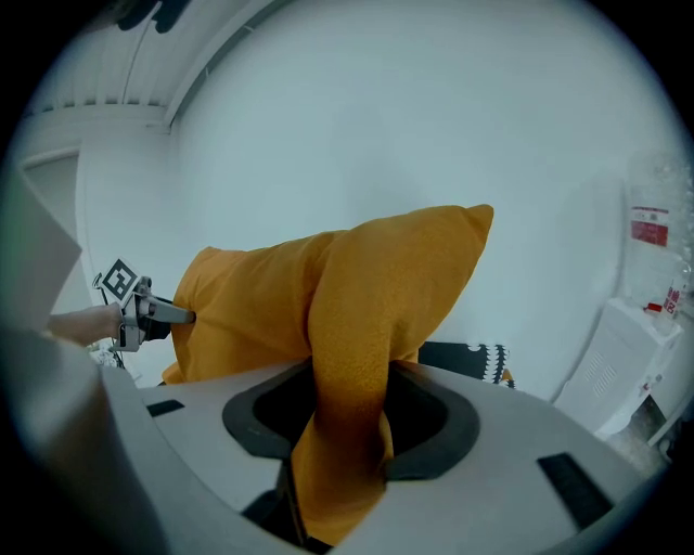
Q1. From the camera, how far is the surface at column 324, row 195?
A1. Approx. 55.1 centimetres

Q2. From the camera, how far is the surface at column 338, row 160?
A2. Approx. 49.4 centimetres

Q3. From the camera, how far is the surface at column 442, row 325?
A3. Approx. 52.2 centimetres

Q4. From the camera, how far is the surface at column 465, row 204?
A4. Approx. 39.4 centimetres

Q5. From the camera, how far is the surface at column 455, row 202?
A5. Approx. 40.5 centimetres

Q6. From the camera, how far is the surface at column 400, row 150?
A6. Approx. 41.5 centimetres

